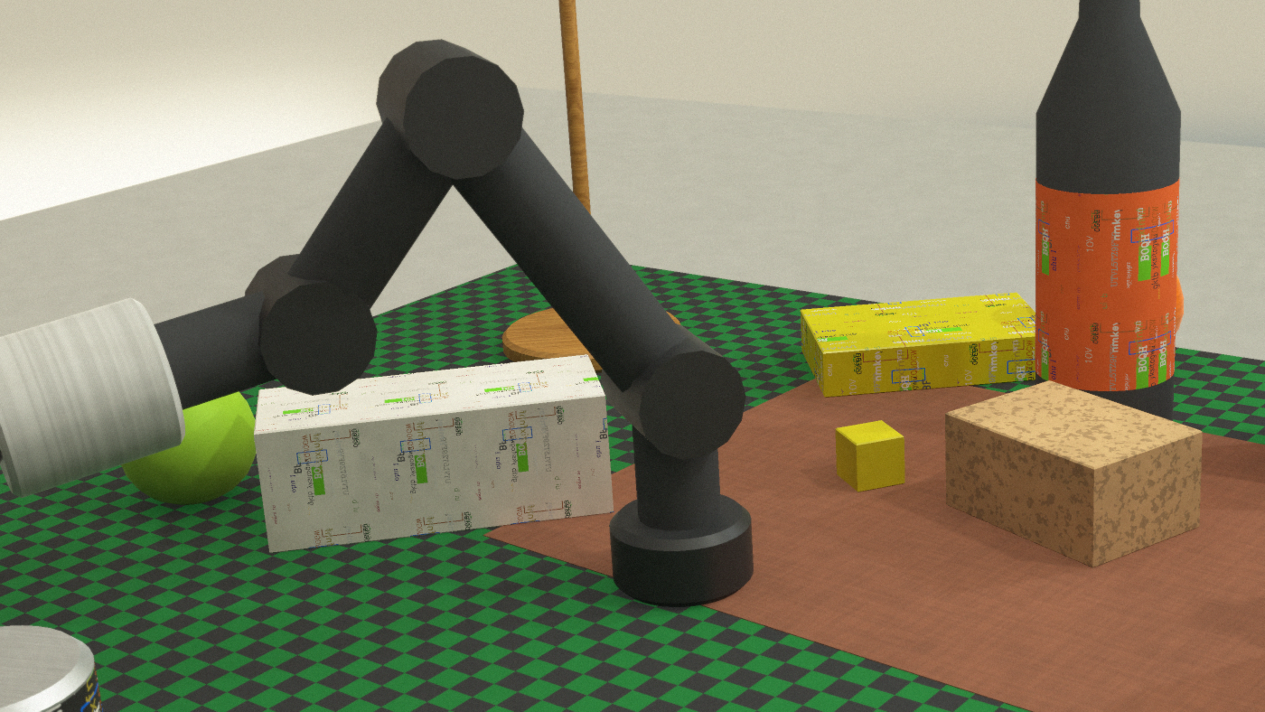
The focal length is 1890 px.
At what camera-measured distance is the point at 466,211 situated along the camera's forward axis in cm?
529.0

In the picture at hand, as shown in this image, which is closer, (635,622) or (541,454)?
(635,622)

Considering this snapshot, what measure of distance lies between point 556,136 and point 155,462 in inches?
206.26

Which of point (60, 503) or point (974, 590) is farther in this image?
point (60, 503)

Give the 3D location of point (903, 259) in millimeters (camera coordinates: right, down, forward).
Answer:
(648, -231, 4536)

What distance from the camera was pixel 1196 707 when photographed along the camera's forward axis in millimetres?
781

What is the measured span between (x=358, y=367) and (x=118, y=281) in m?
4.13

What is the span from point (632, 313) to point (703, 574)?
13.1 cm

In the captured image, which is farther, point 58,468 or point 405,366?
point 405,366

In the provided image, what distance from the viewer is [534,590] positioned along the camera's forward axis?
0.93 meters

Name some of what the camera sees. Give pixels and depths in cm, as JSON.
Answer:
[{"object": "block", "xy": [870, 455], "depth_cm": 101.7}]

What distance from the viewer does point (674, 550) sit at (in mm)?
888

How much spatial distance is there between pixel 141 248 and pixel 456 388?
14.126 ft

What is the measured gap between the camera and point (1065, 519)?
92.1 cm

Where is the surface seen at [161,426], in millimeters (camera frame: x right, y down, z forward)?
(-204, 30, 821)

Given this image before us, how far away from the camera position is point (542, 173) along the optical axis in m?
0.83

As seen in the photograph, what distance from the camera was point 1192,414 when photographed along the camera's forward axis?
43.41 inches

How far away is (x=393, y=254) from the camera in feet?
2.76
